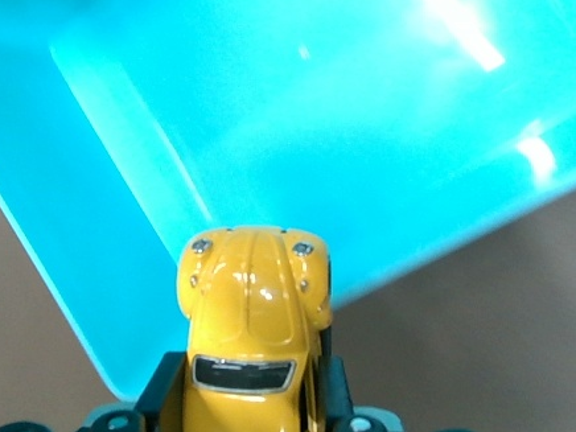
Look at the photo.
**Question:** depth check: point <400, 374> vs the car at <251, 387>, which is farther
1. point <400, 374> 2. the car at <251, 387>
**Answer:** 1

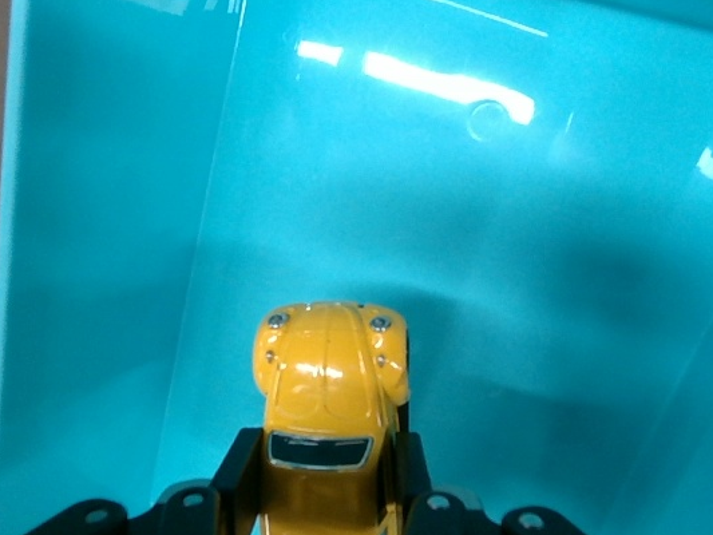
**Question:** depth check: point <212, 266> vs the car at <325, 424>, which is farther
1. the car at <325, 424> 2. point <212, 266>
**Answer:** 2

